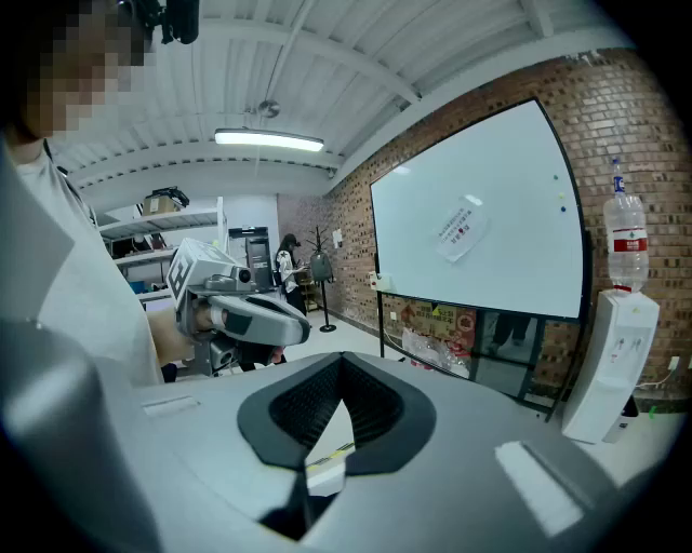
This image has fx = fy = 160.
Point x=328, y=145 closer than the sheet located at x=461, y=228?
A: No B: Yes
A
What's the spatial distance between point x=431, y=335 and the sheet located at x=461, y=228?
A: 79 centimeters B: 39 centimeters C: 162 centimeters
A
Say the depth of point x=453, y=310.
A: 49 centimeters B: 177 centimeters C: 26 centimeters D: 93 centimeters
D
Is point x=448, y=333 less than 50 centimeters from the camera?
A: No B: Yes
A
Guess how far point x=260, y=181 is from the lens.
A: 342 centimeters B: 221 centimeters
B
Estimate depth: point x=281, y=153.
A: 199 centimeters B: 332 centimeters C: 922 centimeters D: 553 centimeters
A
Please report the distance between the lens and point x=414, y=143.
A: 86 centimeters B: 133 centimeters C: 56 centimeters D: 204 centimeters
B
